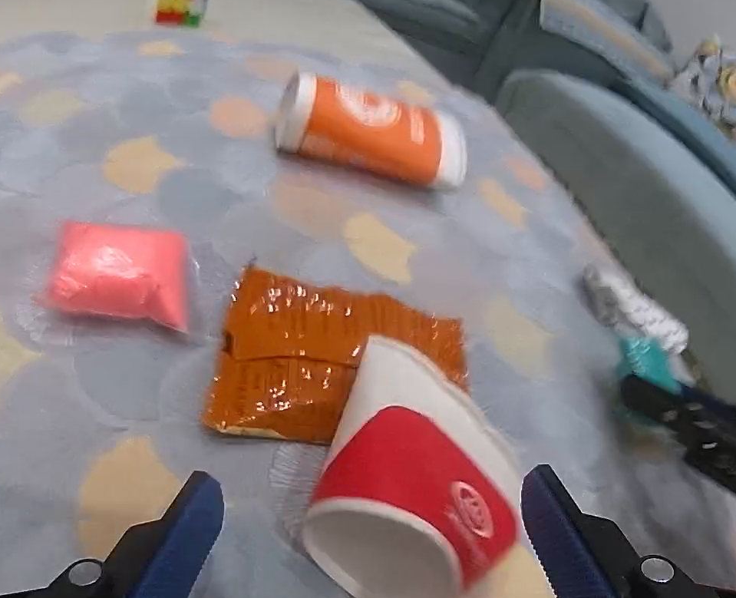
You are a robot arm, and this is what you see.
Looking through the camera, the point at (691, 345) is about 29.3 inches away.
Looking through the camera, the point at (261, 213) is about 9.8 inches away.
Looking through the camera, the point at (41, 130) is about 9.2 inches away.
